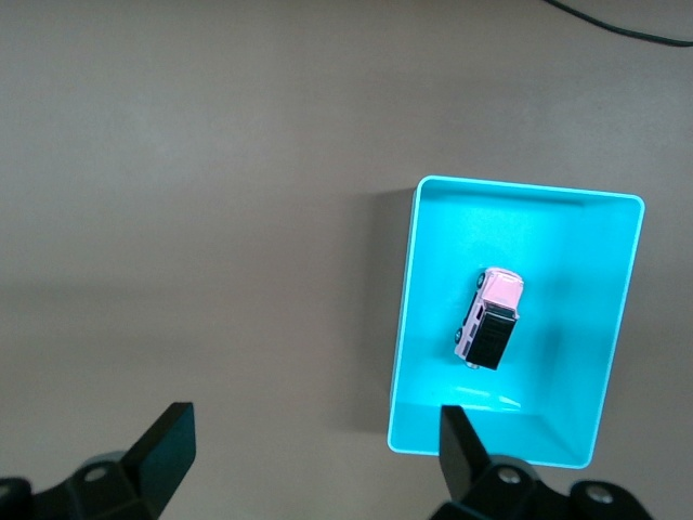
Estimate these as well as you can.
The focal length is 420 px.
If someone looks at this photo as it is, which side, right or left, should they search for the pink jeep toy at (x=482, y=338)?

Right.

Swinging the camera left or right would put the turquoise bin at (x=569, y=241) closer to the centre of view. Which is it?

Right.

In a per-half count of items, which half's total, right or left, does the pink jeep toy at (x=482, y=338) not add to?

Left.

